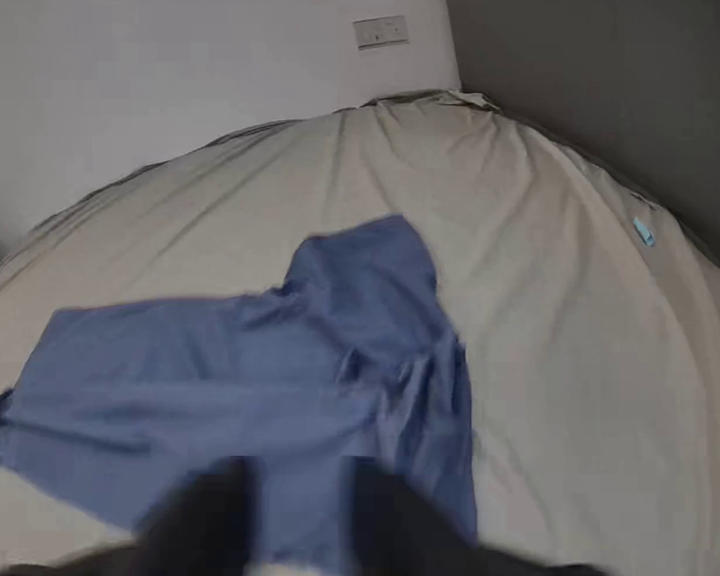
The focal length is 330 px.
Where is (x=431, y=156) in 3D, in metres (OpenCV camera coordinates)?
(0.147, -0.261, 0.635)

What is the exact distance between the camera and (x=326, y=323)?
0.332 metres

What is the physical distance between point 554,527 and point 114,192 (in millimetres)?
1375

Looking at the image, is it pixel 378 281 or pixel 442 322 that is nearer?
pixel 442 322

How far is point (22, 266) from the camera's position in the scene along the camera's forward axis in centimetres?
69.9

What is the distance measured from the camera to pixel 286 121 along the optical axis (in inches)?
42.50

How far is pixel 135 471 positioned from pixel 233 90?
1.152 m

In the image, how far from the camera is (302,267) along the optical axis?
0.390 metres

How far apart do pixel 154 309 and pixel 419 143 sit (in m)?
0.624

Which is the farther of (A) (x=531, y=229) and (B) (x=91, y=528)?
(A) (x=531, y=229)

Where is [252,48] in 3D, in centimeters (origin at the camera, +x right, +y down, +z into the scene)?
(-31.1, -80.5, 88.9)

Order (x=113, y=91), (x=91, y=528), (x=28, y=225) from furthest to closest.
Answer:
(x=28, y=225), (x=113, y=91), (x=91, y=528)

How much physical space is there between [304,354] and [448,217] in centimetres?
28.6

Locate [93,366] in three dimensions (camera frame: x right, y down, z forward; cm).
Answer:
(-34.9, 9.7, 33.5)

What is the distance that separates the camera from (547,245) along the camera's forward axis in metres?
0.395

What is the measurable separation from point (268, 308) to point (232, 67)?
0.998 meters

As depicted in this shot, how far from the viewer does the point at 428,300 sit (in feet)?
1.098

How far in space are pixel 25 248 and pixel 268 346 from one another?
128.0cm

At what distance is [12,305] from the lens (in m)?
0.521

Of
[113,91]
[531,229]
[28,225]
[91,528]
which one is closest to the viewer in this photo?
[91,528]

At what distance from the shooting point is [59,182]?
0.954 m

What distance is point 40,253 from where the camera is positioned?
72.7 cm

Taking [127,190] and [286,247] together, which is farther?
[127,190]
